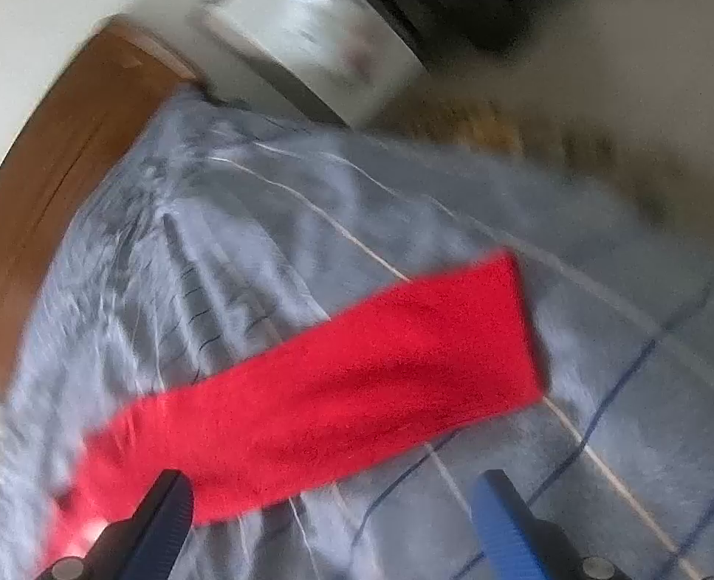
Depth to the bed seen at (656, 438), please. In millimetres, please. No need to be exact. Answer in a sentence.
=> The image puts the bed seen at (656, 438) at a depth of 111 millimeters.
From where this photo was taken, how far away is the headboard seen at (58, 175), in millimetres? No need to be exact. Answer in a sentence.
=> The headboard seen at (58, 175) sits 1468 millimeters from the camera.
what depth is the spot at pixel (590, 230) at
In millimetres, please. No need to be exact. Answer in a sentence.
=> The spot at pixel (590, 230) has a depth from the camera of 175 millimeters.
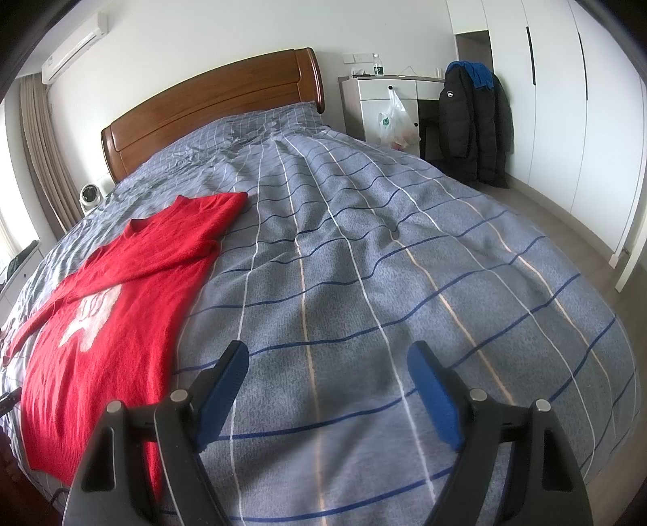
Depth to the spot at pixel (361, 107), please. In millimetres, please. No need to be exact. Answer in a sentence.
=> The image puts the spot at pixel (361, 107) at a depth of 1253 millimeters.
From where this photo was taken, how far away is the white cabinet seen at (384, 105), in millimetres? No need to be exact. Answer in a sentence.
=> The white cabinet seen at (384, 105) sits 1244 millimeters from the camera.
what depth is the spot at pixel (523, 252) at
In millimetres, please. No need to be exact. Answer in a sentence.
=> The spot at pixel (523, 252) has a depth from the camera of 155 millimeters.
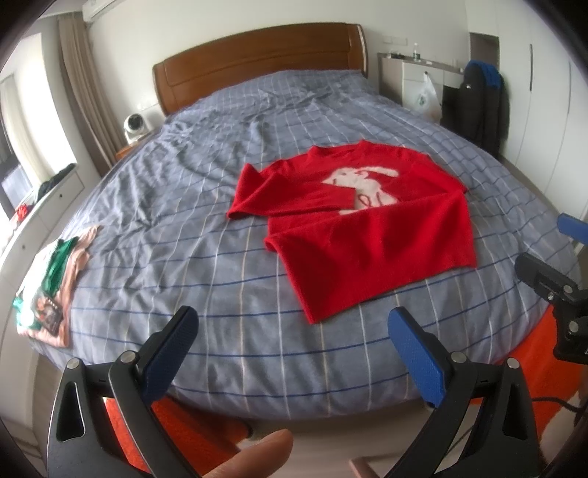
Depth to the red sweater seen at (368, 224), please. In millimetres, please. No need to be exact. Answer in a sentence.
=> The image puts the red sweater seen at (368, 224) at a depth of 304 millimeters.
From where this photo was taken, how far away is the spot at pixel (217, 92), in millimetres? No need to be exact. Answer in a sentence.
=> The spot at pixel (217, 92) sits 1326 millimeters from the camera.
what depth is the spot at pixel (231, 107) at
In millimetres, please. No need to be exact. Answer in a sentence.
=> The spot at pixel (231, 107) has a depth from the camera of 1164 millimeters.
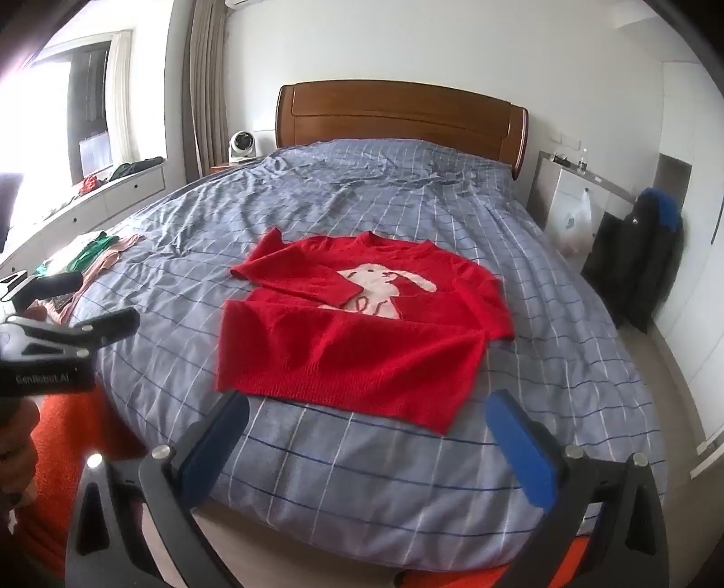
Depth to the wooden headboard seen at (403, 118), please. In millimetres, please. No need to be exact. Answer in a sentence.
=> The image puts the wooden headboard seen at (403, 118) at a depth of 1499 millimeters.
From where this photo was taken, how far away is the spot at pixel (398, 514), in millimetres? No need to be exact. Answer in a sentence.
=> The spot at pixel (398, 514) sits 211 millimeters from the camera.
what depth is the spot at pixel (454, 366) at
In millimetres, please. No need to be exact. Answer in a sentence.
=> The spot at pixel (454, 366) has a depth from the camera of 305 millimeters.
